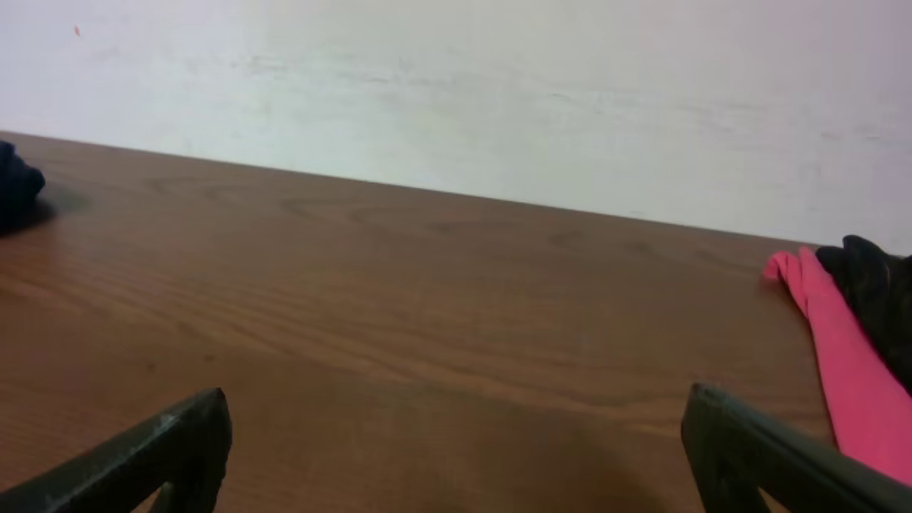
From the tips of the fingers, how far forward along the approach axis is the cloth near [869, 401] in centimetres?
18.4 centimeters
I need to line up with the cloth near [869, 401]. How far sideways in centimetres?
29.7 centimeters to the right
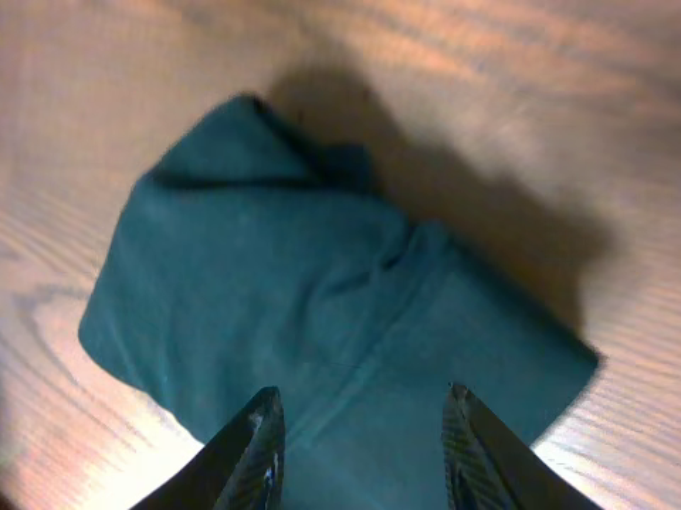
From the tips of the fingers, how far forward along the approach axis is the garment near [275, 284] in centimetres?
10.6 centimeters
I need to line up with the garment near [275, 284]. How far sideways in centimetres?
3.7 centimeters to the left
